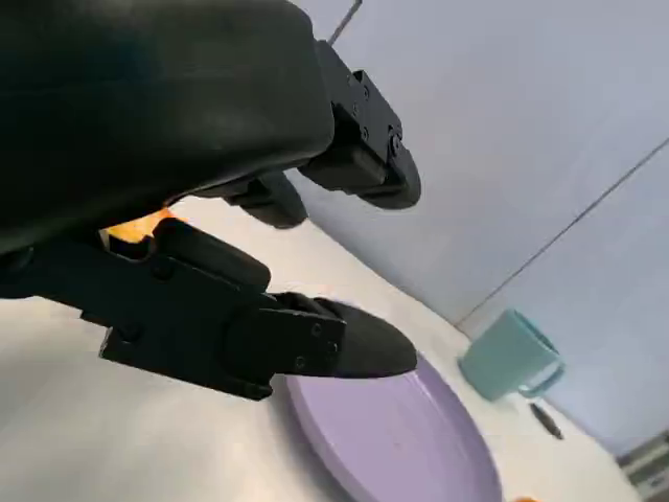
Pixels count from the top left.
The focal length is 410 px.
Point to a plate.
<408, 440>
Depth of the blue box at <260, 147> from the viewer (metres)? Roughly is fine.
not in the image
